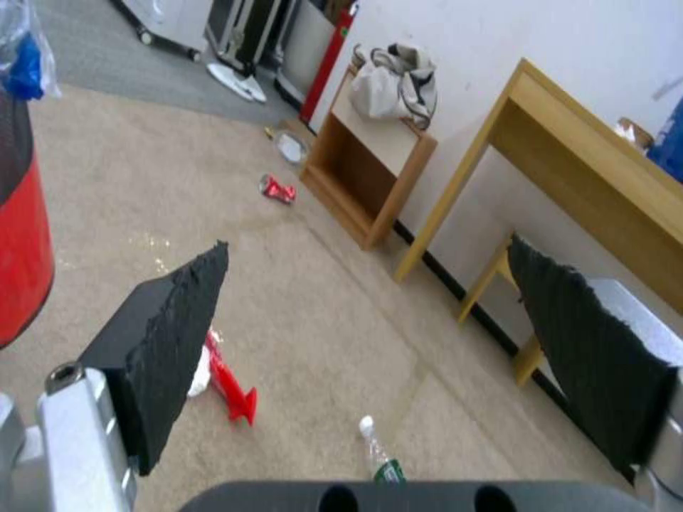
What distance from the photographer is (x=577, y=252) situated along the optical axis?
163.1cm

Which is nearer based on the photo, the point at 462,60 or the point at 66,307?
the point at 66,307

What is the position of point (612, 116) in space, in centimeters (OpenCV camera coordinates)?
(119.5, -46.3, 151.6)

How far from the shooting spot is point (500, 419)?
1243 millimetres

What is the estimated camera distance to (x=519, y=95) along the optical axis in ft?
4.238

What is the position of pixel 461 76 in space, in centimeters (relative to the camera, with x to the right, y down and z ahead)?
(62.0, -70.3, 179.3)

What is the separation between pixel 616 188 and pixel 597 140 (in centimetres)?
14.2

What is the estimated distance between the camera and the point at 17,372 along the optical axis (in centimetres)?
48.5

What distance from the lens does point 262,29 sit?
84.29 inches

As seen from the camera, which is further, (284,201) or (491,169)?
(491,169)

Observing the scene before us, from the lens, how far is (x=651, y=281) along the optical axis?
146.6cm

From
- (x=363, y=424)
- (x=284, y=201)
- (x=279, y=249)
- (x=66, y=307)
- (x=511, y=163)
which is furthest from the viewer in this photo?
(x=511, y=163)

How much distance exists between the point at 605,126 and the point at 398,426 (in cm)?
107.0

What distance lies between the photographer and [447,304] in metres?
1.690

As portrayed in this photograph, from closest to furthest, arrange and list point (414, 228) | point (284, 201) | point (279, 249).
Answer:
point (279, 249), point (284, 201), point (414, 228)

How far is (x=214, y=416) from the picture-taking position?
61.8 cm

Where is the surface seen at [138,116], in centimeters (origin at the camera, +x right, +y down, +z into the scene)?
(-66.4, -34.2, 112.3)

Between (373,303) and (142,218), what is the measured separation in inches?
29.68

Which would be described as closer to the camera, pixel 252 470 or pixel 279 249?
pixel 252 470

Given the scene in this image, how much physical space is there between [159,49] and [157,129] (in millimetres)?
696

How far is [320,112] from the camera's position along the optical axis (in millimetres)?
2111

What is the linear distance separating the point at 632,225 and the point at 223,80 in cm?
191.1

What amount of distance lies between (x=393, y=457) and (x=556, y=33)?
162.6 centimetres
